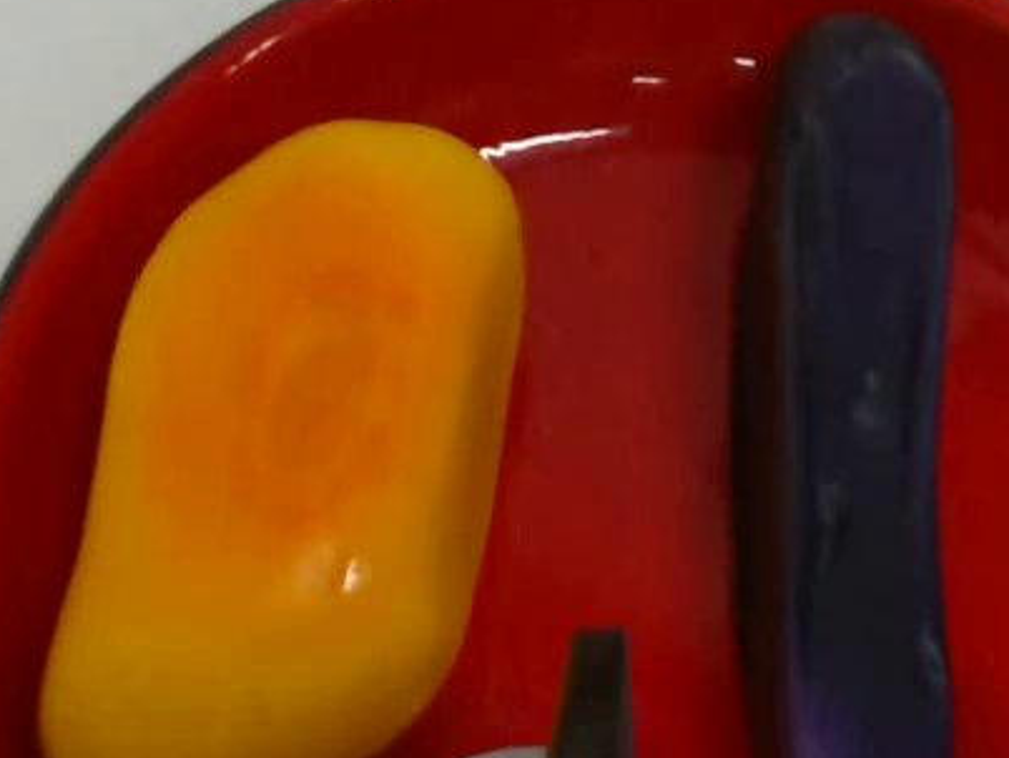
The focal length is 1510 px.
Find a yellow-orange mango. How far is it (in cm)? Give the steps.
Location: (264, 616)
Endpoints: (101, 438), (489, 521)
Size in pixels = √((489 - 101)² + (521 - 438)²) = 397 px
Real size ≈ 6.1 cm
Depth = focal length × real size / size in pixels = 1510 × 6.1 / 397 = 23.2 cm
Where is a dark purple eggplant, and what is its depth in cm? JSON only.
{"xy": [849, 244], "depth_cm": 26.6}
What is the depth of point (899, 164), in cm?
27.4
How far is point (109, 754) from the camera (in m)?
0.22
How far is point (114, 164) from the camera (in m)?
0.27
